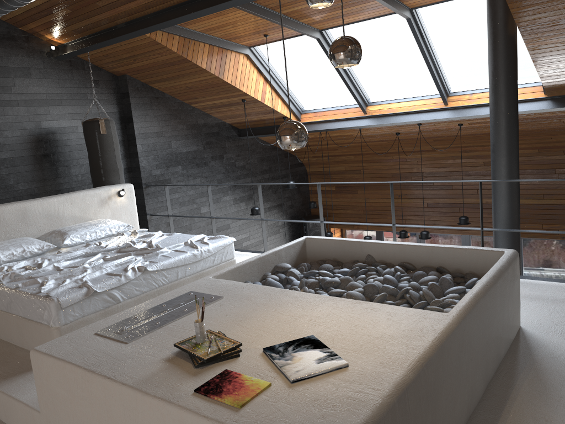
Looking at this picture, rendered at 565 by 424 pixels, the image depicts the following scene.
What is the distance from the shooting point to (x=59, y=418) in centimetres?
251

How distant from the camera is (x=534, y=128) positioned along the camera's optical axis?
7.47m

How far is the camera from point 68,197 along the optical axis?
5.34 meters

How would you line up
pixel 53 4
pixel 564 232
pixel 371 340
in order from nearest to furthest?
pixel 371 340
pixel 564 232
pixel 53 4

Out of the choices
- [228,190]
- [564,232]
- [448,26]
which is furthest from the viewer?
[228,190]

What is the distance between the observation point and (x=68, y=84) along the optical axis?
6.90m

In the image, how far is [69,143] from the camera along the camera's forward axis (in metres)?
6.93

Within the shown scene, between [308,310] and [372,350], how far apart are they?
61 centimetres

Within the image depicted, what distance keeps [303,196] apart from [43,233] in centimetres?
688

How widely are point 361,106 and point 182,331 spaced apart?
5.95m

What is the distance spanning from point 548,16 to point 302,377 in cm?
436

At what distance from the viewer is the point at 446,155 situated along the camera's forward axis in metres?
9.25

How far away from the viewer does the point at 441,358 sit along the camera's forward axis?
2.21 metres

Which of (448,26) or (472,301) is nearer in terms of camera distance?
(472,301)

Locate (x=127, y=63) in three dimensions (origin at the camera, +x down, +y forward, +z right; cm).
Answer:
(-212, 701, -222)

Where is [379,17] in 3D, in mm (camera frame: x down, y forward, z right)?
(-2468, 6241, 1235)

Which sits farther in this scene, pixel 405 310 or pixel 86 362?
pixel 405 310

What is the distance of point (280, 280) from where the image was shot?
3.97 meters

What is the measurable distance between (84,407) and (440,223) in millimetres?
8514

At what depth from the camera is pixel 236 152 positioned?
31.0 ft

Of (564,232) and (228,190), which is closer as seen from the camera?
(564,232)

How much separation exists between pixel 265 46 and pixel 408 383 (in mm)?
6546

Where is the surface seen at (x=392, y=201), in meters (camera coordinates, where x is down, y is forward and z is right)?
(-0.10, 5.32, 1.19)
